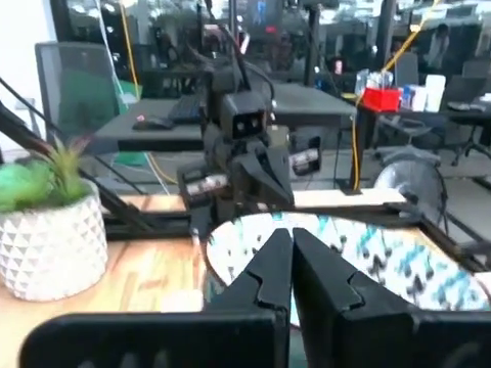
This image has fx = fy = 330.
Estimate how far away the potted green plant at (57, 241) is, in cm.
43.8
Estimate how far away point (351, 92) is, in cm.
335.5
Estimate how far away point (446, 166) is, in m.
3.645
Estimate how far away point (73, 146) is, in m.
0.465
